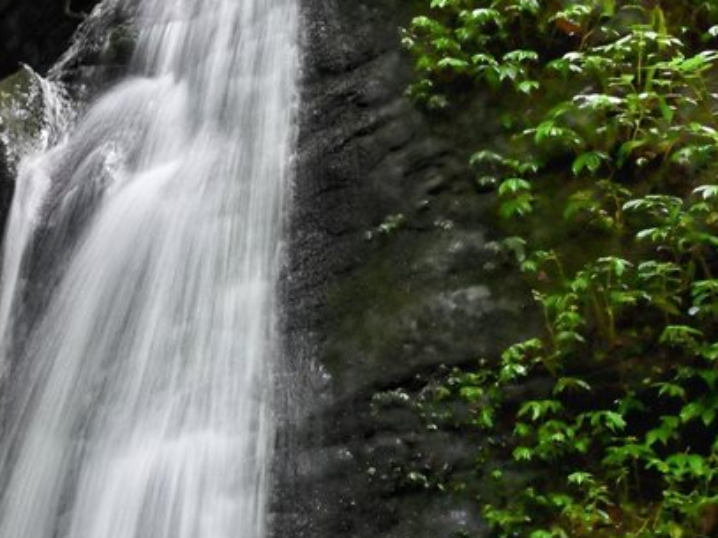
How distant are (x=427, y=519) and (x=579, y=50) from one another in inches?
114

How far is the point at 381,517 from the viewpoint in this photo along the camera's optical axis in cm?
446

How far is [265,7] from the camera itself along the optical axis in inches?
280

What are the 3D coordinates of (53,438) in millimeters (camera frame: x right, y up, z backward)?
(-1764, -976, -5291)

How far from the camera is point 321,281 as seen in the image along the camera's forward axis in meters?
5.33

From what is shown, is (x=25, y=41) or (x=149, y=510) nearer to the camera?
(x=149, y=510)

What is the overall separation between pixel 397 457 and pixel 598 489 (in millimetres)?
938

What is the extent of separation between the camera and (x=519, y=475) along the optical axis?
4.41 m

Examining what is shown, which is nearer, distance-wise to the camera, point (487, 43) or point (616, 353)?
point (616, 353)

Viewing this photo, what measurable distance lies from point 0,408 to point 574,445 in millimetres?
3401

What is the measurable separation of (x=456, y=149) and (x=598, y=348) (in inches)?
57.4

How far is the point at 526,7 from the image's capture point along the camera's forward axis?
5627 millimetres

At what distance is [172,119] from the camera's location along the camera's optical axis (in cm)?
672

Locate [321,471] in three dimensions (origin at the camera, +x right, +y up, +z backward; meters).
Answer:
(-0.19, -1.02, -4.69)

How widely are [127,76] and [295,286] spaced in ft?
9.34

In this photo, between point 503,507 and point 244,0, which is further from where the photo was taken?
point 244,0

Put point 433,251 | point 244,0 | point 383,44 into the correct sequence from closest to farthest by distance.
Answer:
point 433,251 < point 383,44 < point 244,0

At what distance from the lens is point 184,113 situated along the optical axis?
6734 millimetres

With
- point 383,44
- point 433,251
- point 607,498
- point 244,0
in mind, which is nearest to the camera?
point 607,498

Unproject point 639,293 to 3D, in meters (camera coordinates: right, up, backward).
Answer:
(1.36, -0.12, -4.63)

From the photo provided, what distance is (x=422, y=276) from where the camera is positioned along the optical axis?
5056 mm

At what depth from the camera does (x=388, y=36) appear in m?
6.03

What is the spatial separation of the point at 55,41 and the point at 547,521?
552 centimetres
